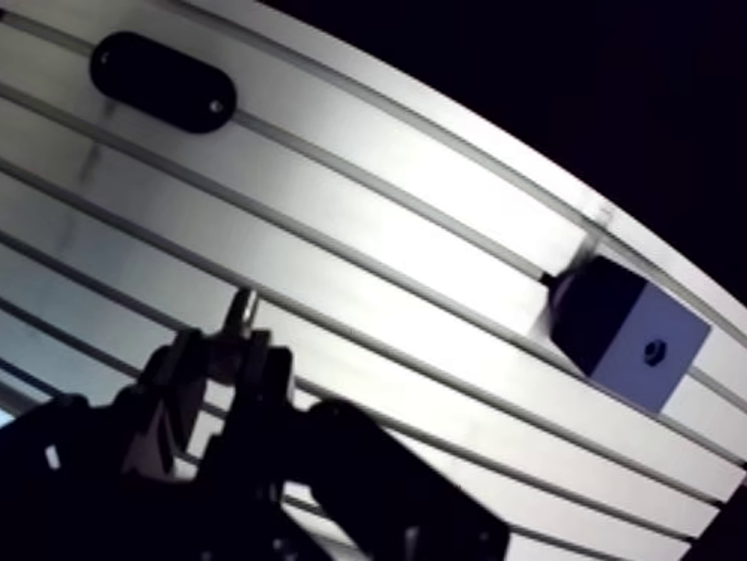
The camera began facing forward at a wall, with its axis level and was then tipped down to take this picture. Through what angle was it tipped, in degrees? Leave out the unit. 73
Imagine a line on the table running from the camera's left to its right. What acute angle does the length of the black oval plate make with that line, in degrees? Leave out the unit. 29
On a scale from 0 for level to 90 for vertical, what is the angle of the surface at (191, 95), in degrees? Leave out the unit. 3
